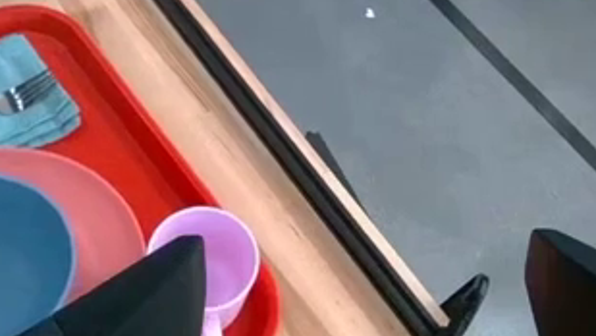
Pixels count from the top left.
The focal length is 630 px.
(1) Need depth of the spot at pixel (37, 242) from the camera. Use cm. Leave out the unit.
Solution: 51.2
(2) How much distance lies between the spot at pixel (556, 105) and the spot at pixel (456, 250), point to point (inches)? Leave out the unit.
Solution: 27.2
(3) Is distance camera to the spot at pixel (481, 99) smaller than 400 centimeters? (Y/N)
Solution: Y
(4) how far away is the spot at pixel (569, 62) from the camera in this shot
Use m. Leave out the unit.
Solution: 2.120
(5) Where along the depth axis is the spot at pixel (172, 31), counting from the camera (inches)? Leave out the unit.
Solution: 28.0
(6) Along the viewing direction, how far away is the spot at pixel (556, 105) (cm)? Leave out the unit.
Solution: 199.9
